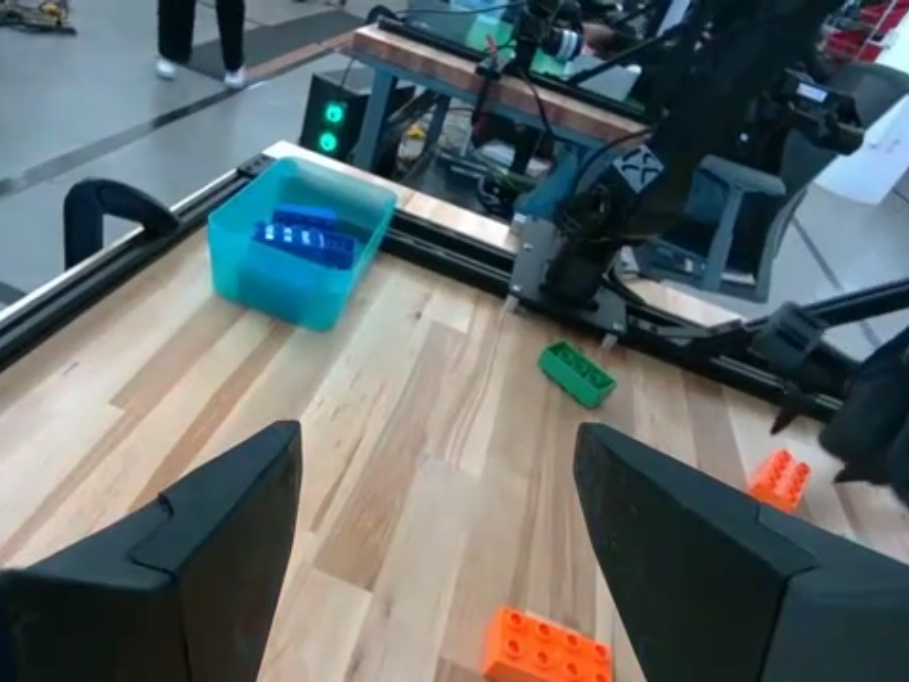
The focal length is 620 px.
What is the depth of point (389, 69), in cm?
156.1
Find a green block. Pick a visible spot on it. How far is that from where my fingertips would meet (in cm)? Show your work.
Where the fingertips would meet: at (451, 453), depth ≈ 11.0 cm
Green block: at (569, 368), depth ≈ 54.1 cm
Ahead = object depth − fingertip depth = 54.1 − 11.0 = 43.1 cm
Right of the fingertips ≈ 14.4 cm
Down from the fingertips ≈ 0.0 cm
Total distance = √(ahead² + right² + down²) = √(43.1² + 14.4² + 0.0²) = 45.4 cm
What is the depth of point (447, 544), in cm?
38.7
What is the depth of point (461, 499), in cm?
41.8
